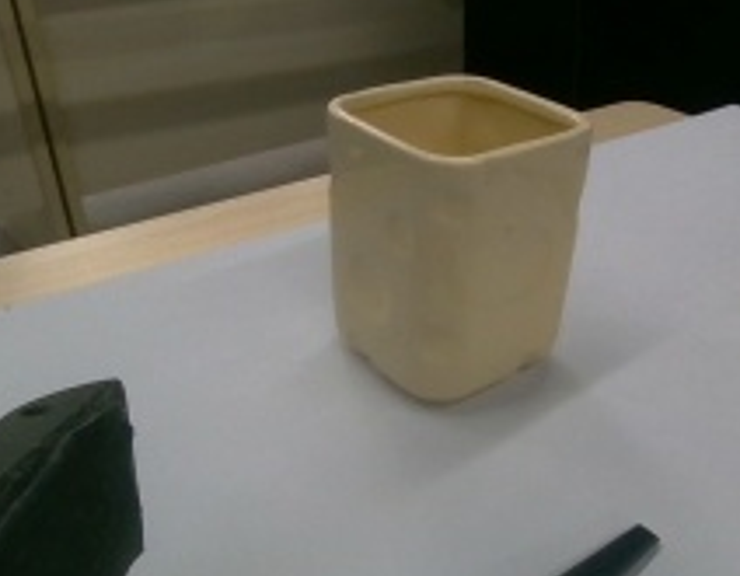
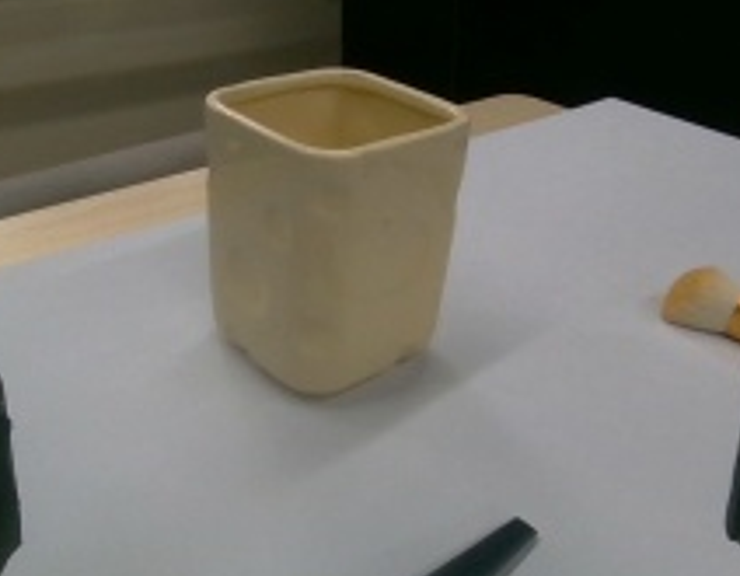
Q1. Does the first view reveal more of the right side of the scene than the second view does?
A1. no

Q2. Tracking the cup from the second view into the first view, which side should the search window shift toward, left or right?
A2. right

